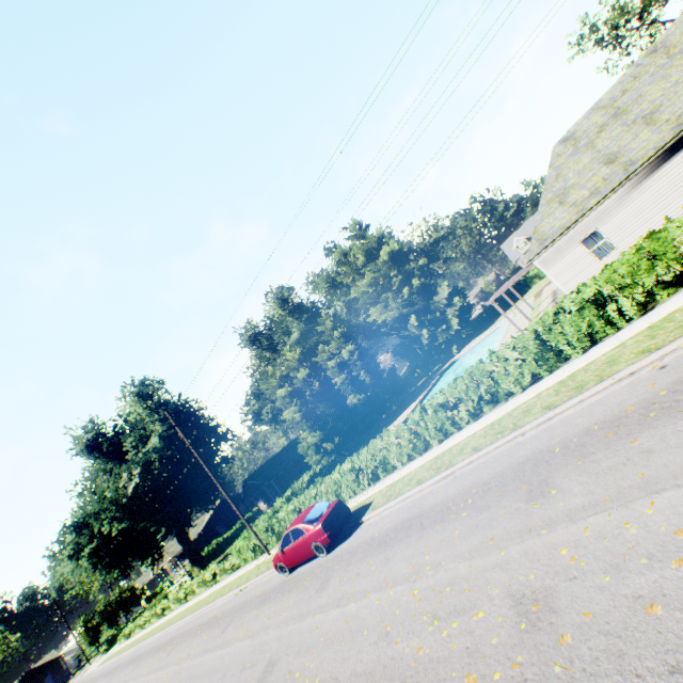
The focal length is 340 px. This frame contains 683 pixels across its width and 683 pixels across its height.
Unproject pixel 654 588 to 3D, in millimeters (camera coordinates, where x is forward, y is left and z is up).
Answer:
(3850, -3531, -2785)

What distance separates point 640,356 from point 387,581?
8.24 m

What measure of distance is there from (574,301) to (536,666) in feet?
33.7

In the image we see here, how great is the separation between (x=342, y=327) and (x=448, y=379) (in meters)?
15.9

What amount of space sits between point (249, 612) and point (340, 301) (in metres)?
60.5

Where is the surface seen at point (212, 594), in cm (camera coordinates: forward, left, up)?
(2522, 950, -1872)

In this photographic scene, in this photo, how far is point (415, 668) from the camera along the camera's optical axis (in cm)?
541

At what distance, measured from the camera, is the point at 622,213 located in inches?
669

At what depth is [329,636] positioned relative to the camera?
26.8ft

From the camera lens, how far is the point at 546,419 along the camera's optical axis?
9.45 metres

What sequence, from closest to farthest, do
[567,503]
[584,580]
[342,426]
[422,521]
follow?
[584,580] < [567,503] < [422,521] < [342,426]

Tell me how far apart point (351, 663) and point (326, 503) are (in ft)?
27.5

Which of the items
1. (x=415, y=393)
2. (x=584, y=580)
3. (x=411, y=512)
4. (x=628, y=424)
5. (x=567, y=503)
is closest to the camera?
(x=584, y=580)

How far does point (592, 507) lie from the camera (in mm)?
5531

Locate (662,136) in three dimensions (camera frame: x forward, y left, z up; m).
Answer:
(15.76, -14.80, 9.48)

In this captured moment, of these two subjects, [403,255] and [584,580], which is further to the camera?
[403,255]

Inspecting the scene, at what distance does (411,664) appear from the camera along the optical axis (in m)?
5.55

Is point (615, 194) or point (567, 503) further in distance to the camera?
point (615, 194)

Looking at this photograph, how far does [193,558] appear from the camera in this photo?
41.2 metres

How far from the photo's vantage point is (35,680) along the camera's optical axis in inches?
2721

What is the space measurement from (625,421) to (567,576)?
3646mm

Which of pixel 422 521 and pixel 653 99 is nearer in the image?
pixel 422 521

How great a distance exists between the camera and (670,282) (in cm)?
1042
